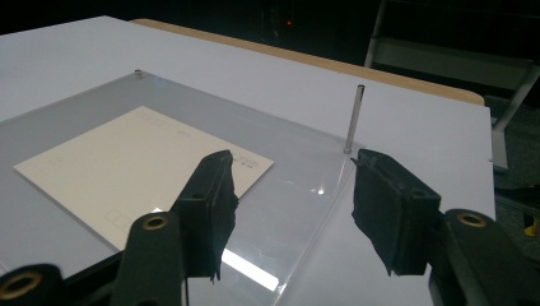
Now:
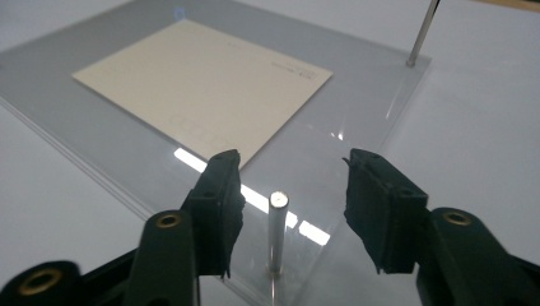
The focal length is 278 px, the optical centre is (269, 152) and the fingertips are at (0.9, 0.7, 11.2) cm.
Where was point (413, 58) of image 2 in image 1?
[349, 145]
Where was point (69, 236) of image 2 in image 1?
out of view
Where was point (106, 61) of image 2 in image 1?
[54, 151]
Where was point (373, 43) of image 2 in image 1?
[314, 131]
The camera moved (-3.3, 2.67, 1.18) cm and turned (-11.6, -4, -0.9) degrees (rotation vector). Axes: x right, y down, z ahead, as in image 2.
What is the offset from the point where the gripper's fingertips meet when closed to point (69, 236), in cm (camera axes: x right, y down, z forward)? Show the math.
Same point in image 1: out of view, so can't triangulate
Estimated depth ~ 14.9 cm
Right of the camera ~ -10.9 cm
Down from the camera ~ 4.5 cm
Offset = (right, down, depth) - fingertips = (-10.9, 4.5, 14.9) - (0.9, 0.7, 11.2) = (-11.8, 3.8, 3.7) cm
Between the fingers? no
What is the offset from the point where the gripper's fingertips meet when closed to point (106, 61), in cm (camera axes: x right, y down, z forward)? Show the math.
Same point in image 1: (54, 151)
Lens distortion: small
Without the rotation = (54, 151) rotated by (11.6, 4, 0.9) degrees = (80, 92)
Shift in y = 92 - 61 = 31 px
Pixels from centre = 92 - 152 = -60 px
Depth = (focal length * move down - pixels from centre * move ahead) / shift = (278 * 2.67 - (-60) * 1.18) / 31 = (742.26 - (-70.8)) / 31 = 813.06 / 31 = 26.2 cm
Right of the camera ~ -15.5 cm
Down from the camera ~ -8.7 cm
Offset = (right, down, depth) - fingertips = (-15.5, -8.7, 26.2) - (0.9, 0.7, 11.2) = (-16.4, -9.4, 15.0) cm
Between the fingers? no
